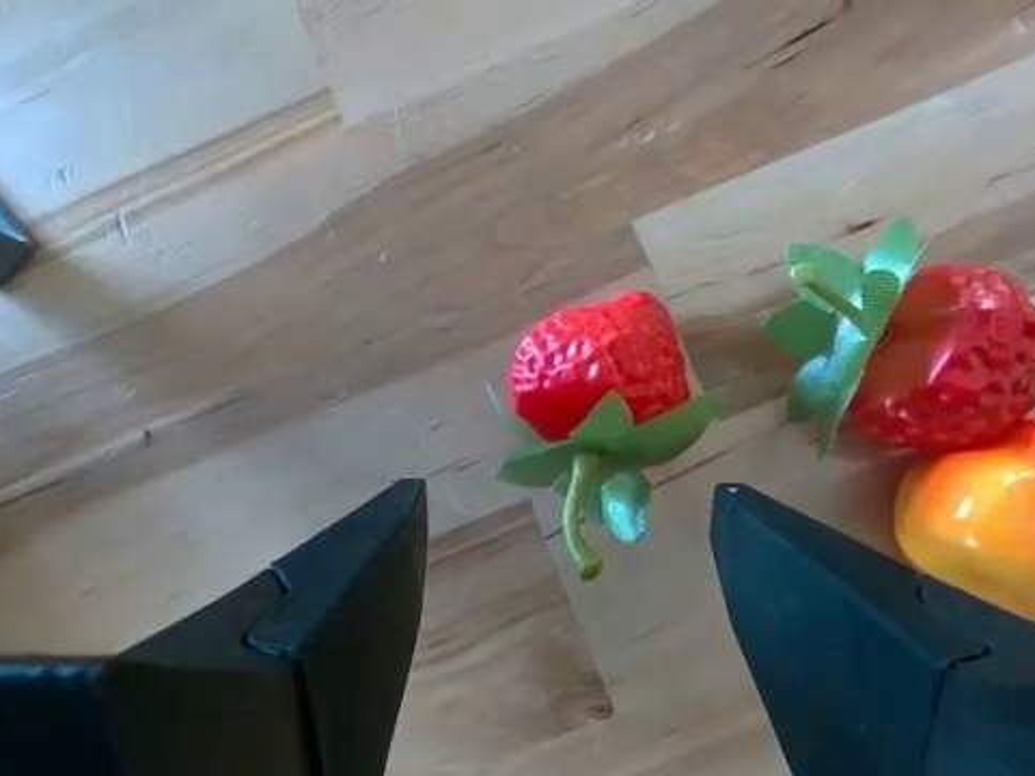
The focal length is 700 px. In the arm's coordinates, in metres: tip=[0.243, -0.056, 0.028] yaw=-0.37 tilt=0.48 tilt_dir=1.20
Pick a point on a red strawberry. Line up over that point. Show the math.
Red strawberry: pixel (600, 369)
Going straight down, the gripper lands at: (565, 514)
Offset right in the picture ≈ 0.005 m
Offset up in the picture ≈ 0.023 m
Picture right, in the arm's axes = (cos(yaw), sin(yaw)) = (cos(-0.37), sin(-0.37)) = (0.932, -0.362)
Picture up, in the arm's axes = (-sin(yaw), cos(yaw)) = (0.362, 0.932)
Move = offset right × picture right + offset up × picture up = 0.005 × (0.932, -0.362) + 0.023 × (0.362, 0.932) = (0.013, 0.020) m
Goal = tip + move = (0.243, -0.056) + (0.013, 0.020) = (0.256, -0.036) m
Length of the move = √(0.013² + 0.020²) = 0.024 m
Lined up before moving (within 0.02 m)? 0.024 ≥ 0.02, so no
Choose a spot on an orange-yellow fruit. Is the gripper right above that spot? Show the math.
Orange-yellow fruit: pixel (1012, 520)
Going straight down, the gripper lands at: (565, 514)
Offset right in the picture ≈ 0.065 m
Offset up in the picture ≈ -0.001 m
Picture right, in the arm's axes = (cos(yaw), sin(yaw)) = (cos(-0.37), sin(-0.37)) = (0.932, -0.362)
Picture up, in the arm's axes = (-sin(yaw), cos(yaw)) = (0.362, 0.932)
Move = offset right × picture right + offset up × picture up = 0.065 × (0.932, -0.362) + (-0.001) × (0.362, 0.932) = (0.060, -0.024) m
Goal = tip + move = (0.243, -0.056) + (0.060, -0.024) = (0.303, -0.080) m
Length of the move = √(0.060² + (-0.024)²) = 0.065 m
Lined up (within 0.02 m)? 0.065 ≥ 0.02, so no
